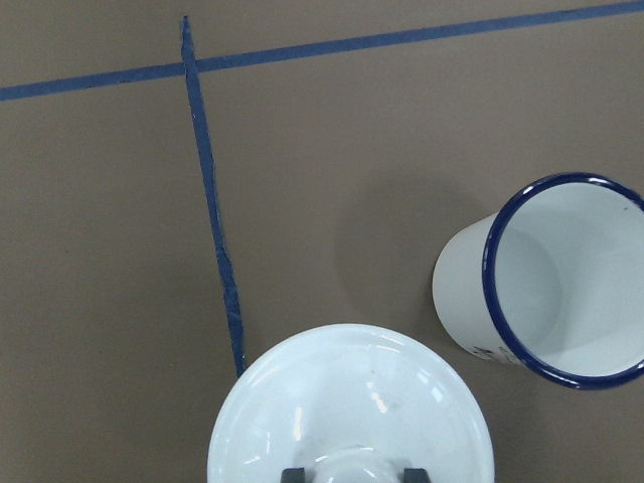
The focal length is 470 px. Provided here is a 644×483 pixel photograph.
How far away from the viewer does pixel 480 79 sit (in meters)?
0.363

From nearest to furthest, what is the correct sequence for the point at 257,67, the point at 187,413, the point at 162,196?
the point at 187,413, the point at 162,196, the point at 257,67

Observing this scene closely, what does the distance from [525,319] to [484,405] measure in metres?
0.066

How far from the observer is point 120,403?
301 mm

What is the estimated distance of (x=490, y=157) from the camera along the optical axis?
1.163 ft

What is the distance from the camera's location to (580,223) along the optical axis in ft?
0.948

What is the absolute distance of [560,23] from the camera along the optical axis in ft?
1.244

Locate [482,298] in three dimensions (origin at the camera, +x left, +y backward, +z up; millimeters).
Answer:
(-83, -242, -28)

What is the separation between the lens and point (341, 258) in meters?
0.331

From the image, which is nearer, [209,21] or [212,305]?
[212,305]

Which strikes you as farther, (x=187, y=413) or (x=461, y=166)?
(x=461, y=166)

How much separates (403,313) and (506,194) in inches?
4.74

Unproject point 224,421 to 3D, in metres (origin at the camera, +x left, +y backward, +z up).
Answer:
(0.039, -0.187, -0.071)

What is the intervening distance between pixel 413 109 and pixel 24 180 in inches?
11.00

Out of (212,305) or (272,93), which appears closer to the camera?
(212,305)

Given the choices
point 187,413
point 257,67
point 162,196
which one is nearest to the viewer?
point 187,413

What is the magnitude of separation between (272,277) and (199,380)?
0.083m

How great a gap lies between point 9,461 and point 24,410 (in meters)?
0.032

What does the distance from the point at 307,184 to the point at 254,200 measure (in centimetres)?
4.0

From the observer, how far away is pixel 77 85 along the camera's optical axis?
330 millimetres

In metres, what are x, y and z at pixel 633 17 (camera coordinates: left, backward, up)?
(-0.260, -0.388, 0.190)

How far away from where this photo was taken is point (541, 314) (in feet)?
1.088

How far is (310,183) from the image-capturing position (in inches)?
13.25
